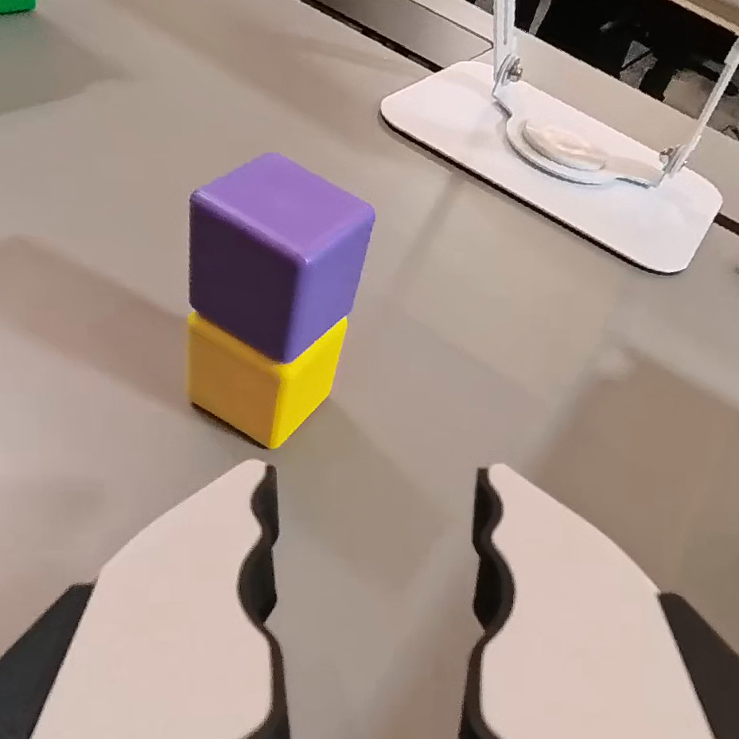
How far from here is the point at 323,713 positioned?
17.2cm

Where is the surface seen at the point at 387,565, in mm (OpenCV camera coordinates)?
(6, 70, 216)

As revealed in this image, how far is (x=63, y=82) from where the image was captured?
1.300ft

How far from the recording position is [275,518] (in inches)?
4.72

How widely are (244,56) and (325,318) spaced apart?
1.058 feet

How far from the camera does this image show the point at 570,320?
13.85 inches

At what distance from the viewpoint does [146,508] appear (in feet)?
0.689

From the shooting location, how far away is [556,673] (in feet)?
0.241

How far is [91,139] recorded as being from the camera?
0.362m

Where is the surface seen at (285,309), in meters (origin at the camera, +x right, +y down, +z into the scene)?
(-0.025, -0.015, 0.198)

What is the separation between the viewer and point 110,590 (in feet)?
0.287

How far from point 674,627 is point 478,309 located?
26.4cm

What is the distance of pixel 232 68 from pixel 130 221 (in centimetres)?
18.6

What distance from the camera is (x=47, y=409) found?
0.231 meters

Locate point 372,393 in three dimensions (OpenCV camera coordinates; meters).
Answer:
(0.001, 0.013, 0.277)
